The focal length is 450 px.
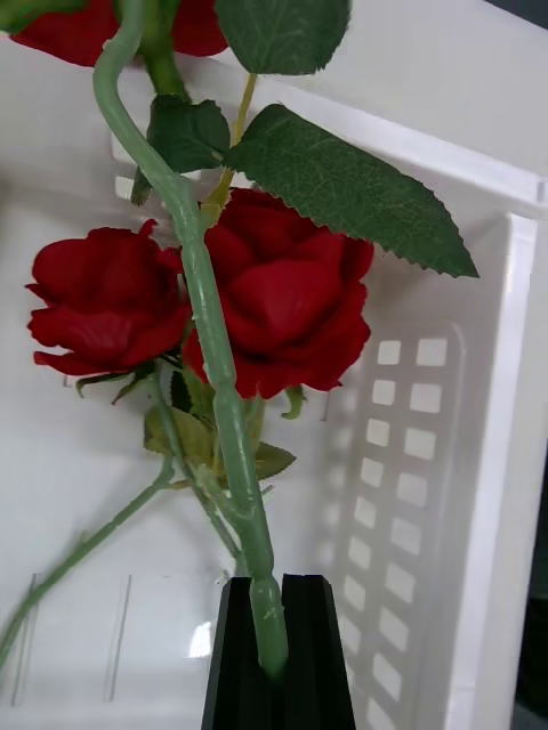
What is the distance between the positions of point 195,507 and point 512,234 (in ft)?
0.720

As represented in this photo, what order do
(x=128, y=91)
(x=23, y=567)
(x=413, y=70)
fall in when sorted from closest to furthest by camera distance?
(x=128, y=91), (x=23, y=567), (x=413, y=70)

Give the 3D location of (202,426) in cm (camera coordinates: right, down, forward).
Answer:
(-3.3, 3.0, 22.3)

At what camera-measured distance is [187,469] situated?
24.2cm

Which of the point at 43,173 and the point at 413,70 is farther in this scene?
the point at 413,70

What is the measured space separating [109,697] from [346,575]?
6.14 inches

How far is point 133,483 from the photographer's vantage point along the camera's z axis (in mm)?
257

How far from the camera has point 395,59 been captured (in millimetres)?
307

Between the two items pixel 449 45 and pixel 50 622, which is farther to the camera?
pixel 449 45

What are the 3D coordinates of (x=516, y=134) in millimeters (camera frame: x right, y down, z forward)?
(188, -176, 335)

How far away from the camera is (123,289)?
0.618 feet

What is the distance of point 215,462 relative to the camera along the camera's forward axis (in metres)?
0.226

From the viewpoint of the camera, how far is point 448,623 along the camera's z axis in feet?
0.701

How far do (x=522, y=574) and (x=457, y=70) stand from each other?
0.382m

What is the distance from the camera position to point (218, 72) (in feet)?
0.536

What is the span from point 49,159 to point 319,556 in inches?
11.40

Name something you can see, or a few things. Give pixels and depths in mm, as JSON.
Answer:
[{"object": "white slotted plastic tray", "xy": [400, 503], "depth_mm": 255}]

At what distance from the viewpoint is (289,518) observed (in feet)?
0.931
